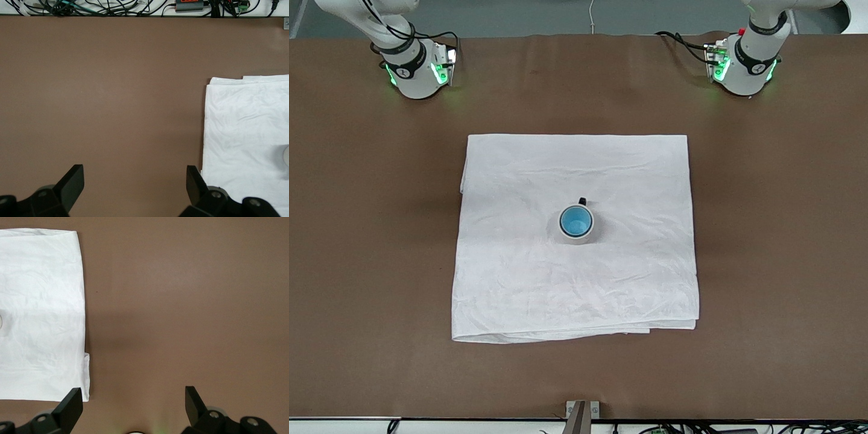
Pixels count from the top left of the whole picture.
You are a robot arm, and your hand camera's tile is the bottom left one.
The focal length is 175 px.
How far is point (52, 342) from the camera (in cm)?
61.5
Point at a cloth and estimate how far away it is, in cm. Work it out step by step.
Pixel: (40, 308)
Edges: (45, 229), (45, 400)
Span in the image = 400 − 229 = 171 px
Real span ≈ 59.2 cm
Distance = focal length × real span ÷ span in the image = 175 × 59.2 ÷ 171 = 60.6 cm
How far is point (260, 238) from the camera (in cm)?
55.6
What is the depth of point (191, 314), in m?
0.603
